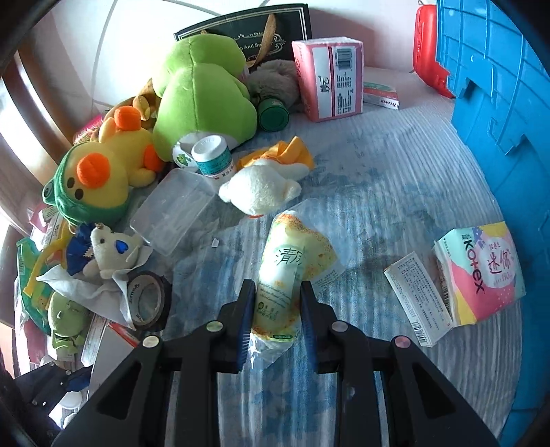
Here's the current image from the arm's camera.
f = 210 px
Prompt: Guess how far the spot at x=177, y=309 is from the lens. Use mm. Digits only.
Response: 163

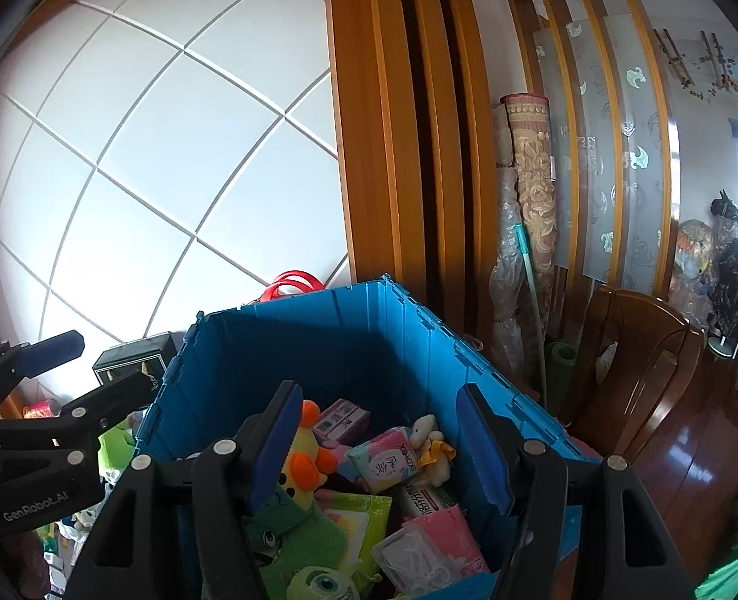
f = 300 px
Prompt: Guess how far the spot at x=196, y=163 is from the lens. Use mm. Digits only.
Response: 685

